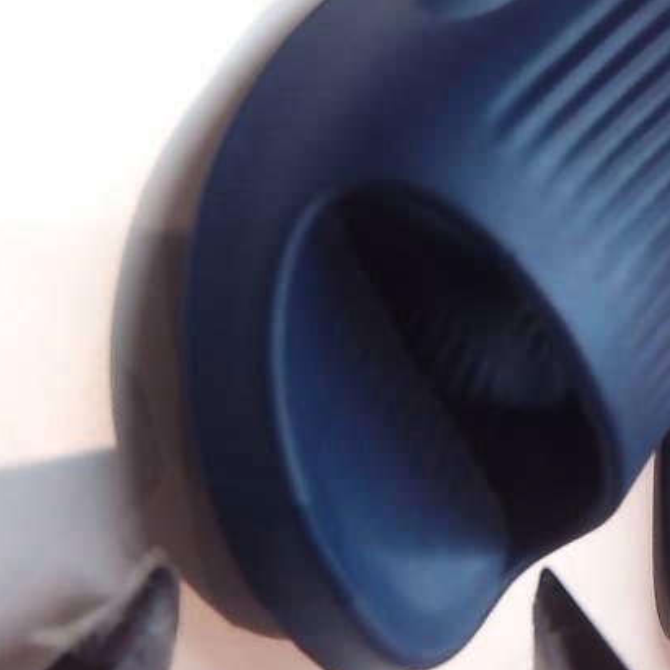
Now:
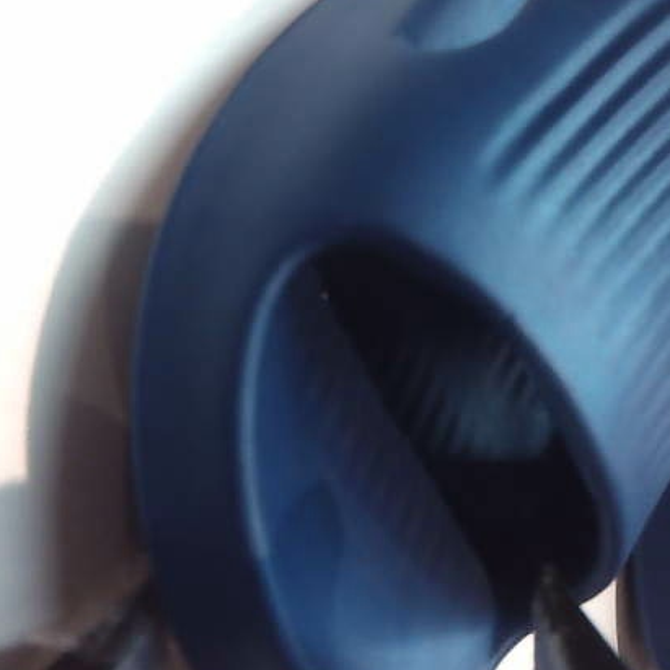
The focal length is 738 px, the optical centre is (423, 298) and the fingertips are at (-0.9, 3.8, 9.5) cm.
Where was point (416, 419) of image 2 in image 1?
[435, 362]
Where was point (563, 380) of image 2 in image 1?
[561, 315]
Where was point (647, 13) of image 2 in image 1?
out of view
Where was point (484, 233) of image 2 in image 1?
[488, 181]
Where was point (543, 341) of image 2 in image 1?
[542, 279]
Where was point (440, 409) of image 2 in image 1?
[460, 357]
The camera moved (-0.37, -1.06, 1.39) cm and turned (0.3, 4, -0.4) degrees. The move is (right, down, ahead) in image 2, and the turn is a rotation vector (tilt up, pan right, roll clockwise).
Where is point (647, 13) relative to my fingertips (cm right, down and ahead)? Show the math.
Match in image 1: out of view, so can't triangulate
Depth ~ 11.1 cm
Right of the camera = (x - centre x) * depth / focal length = (647 - 423) * 11.1 / 738 = 3.4 cm
Down from the camera = (y - centre y) * depth / focal length = (13 - 298) * 11.1 / 738 = -4.3 cm
From the fingertips = (right, down, depth) - fingertips = (3.4, -4.3, 11.1) - (-0.9, 3.8, 9.5) = (4.3, -8.1, 1.6) cm
Between the fingers? no
